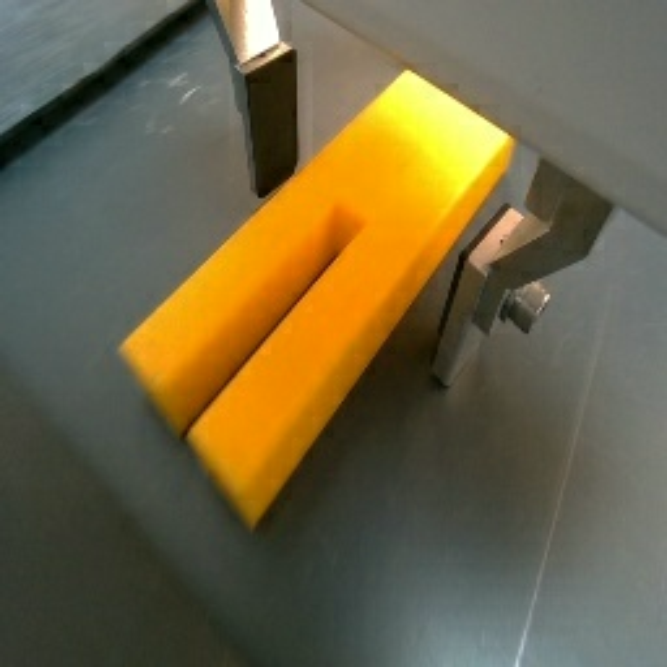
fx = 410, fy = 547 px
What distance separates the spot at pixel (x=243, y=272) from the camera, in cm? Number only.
12.9
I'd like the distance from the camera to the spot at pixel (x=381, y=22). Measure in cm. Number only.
6.8
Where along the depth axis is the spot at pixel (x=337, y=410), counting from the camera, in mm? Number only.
131
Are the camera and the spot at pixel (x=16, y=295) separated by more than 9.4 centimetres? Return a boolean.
true
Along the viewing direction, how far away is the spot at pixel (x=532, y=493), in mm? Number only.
113
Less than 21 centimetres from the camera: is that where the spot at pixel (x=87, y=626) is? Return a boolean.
true
